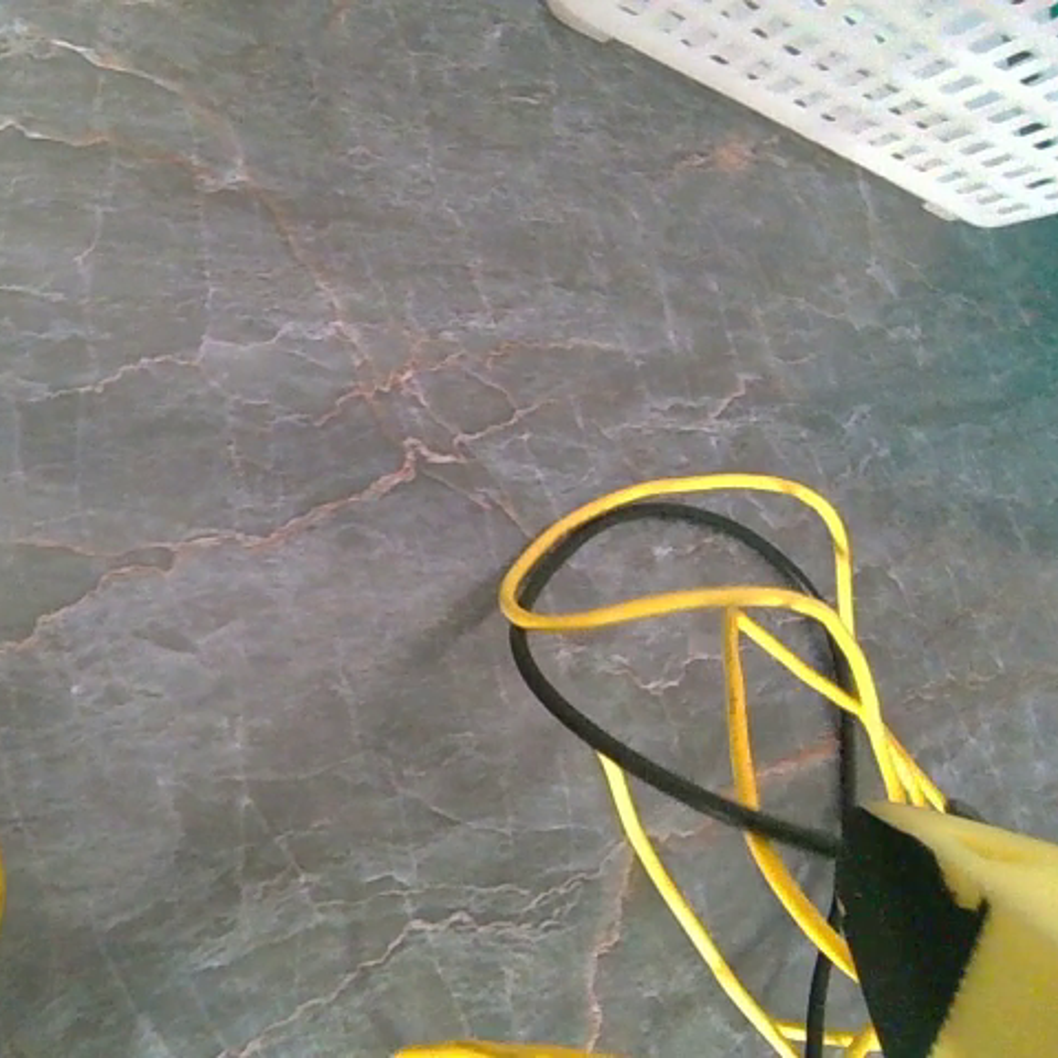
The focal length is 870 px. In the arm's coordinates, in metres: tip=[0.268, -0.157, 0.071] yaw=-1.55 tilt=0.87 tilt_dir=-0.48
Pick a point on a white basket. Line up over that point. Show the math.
White basket: at (977, 104)
Where the gripper would land: (238, 830)
Gap right in the picture ≈ 0.177 m
Gap up in the picture ≈ 0.178 m
Picture right, in the arm's axes = (cos(yaw), sin(yaw)) = (cos(-1.55), sin(-1.55)) = (0.021, -1.000)
Picture up, in the arm's axes = (-sin(yaw), cos(yaw)) = (1.000, 0.021)
Move = gap right · picture right + gap up · picture up = 0.177 · (0.021, -1.000) + 0.178 · (1.000, 0.021) = (0.182, -0.173) m
Target = tip + move = (0.268, -0.157) + (0.182, -0.173) = (0.450, -0.330) m
Distance to move = √(0.182² + (-0.173)²) = 0.251 m
Already lined up (within 0.02 m)? 0.251 ≥ 0.02, so no
